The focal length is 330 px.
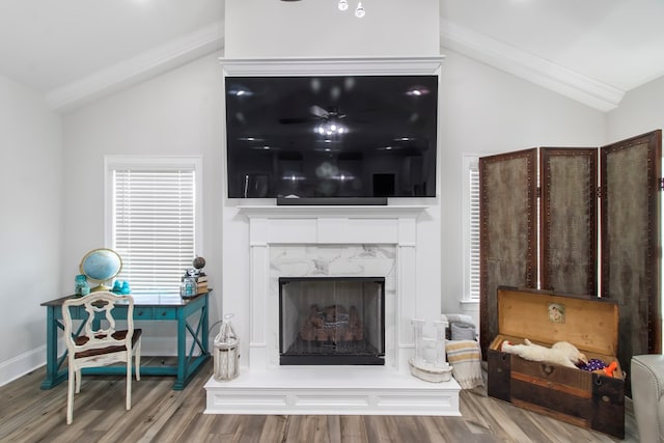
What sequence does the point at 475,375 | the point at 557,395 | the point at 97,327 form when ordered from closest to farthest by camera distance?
the point at 557,395, the point at 475,375, the point at 97,327

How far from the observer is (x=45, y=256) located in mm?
3320

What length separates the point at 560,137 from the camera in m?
3.43

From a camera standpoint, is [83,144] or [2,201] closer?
[2,201]

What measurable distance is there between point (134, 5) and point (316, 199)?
7.30 ft

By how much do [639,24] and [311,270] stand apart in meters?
3.21

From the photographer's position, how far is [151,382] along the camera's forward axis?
9.80ft

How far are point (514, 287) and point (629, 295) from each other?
2.61ft

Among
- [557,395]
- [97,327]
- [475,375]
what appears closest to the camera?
[557,395]

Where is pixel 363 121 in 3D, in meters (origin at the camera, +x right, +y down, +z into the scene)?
(0.27, -0.85, 2.77)

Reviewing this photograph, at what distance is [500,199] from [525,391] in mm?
1633

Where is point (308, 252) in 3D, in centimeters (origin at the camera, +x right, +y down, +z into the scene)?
(-20, 27, 283)

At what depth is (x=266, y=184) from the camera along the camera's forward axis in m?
2.79

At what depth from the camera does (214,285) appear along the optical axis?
354cm

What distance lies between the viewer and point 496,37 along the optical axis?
3.20 m

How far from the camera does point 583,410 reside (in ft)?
7.50

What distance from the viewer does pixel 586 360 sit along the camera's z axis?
2.52 metres

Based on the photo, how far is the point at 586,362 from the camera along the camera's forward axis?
248 centimetres

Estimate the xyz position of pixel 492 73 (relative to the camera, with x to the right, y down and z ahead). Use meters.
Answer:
(1.71, -1.58, 3.47)

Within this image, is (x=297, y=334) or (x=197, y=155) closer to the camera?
(x=297, y=334)

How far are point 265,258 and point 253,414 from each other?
46.9 inches

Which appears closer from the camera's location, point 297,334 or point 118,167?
point 297,334

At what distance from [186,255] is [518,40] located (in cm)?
400
